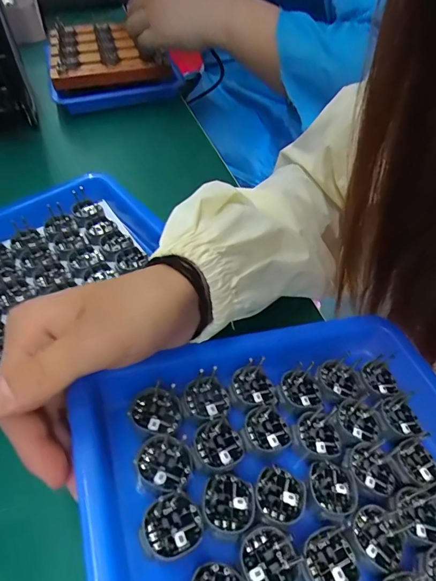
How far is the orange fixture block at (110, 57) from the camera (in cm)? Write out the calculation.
Opposite edges: (50, 62), (166, 56)
Real size ≈ 17.0 cm
Size in the image = sqrt((166 - 50)^2 + (62 - 56)^2) = 116 px
Focal length ≈ 390 px
Depth = focal length * real size / size in the image = 390 * 17.0 / 116 = 57.2 cm
